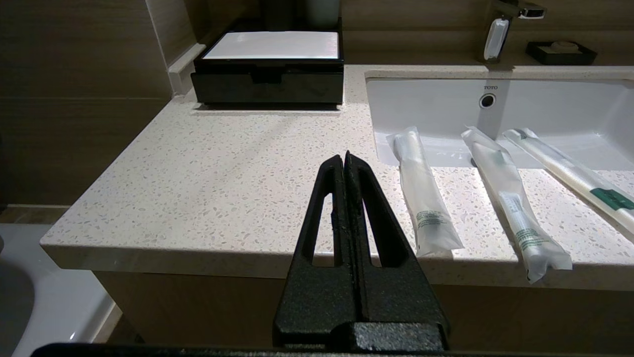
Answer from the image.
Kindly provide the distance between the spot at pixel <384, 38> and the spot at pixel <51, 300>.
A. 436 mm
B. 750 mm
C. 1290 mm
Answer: B.
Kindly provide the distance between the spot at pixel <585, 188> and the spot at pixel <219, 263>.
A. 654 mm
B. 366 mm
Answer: B.
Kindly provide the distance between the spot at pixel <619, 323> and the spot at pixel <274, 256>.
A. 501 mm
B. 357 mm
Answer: B.
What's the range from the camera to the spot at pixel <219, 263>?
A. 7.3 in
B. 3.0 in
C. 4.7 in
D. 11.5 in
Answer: D.
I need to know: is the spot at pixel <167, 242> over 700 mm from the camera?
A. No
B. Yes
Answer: A.
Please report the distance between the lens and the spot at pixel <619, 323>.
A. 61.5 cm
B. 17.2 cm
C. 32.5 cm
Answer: C.
